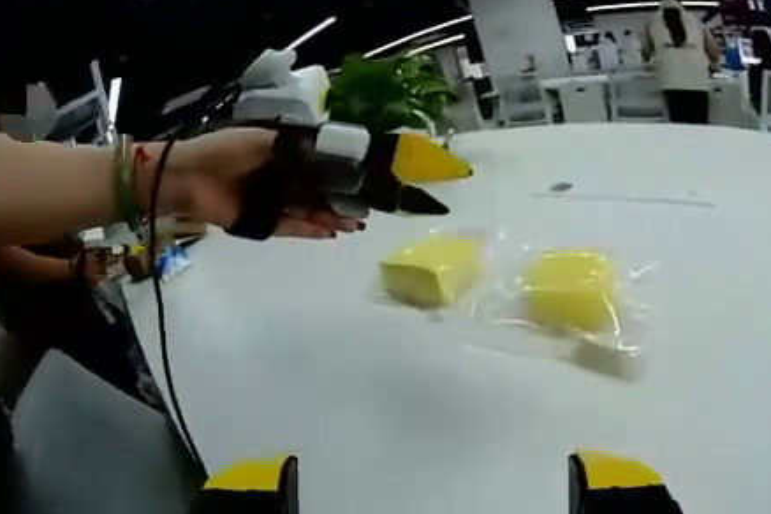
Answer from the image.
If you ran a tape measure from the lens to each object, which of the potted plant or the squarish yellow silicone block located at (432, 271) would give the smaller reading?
the squarish yellow silicone block
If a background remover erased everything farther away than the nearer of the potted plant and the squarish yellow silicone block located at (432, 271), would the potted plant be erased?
yes
